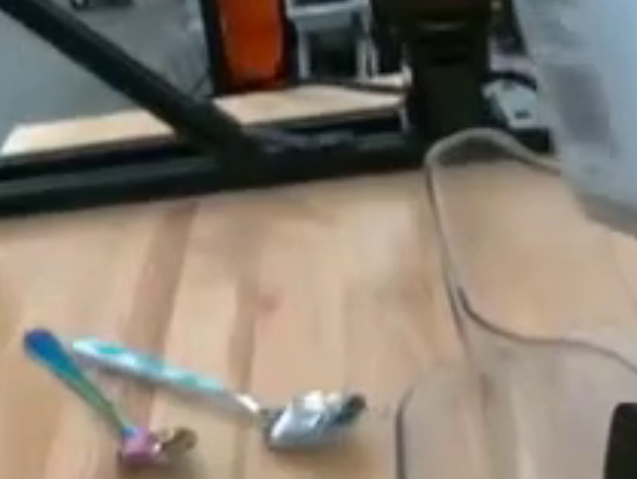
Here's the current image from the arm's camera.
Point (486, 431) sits 17.1in from the camera.
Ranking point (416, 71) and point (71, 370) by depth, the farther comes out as point (416, 71).
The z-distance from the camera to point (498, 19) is 25.2in.
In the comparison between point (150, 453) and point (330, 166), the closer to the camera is point (150, 453).
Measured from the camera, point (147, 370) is 19.1in away.
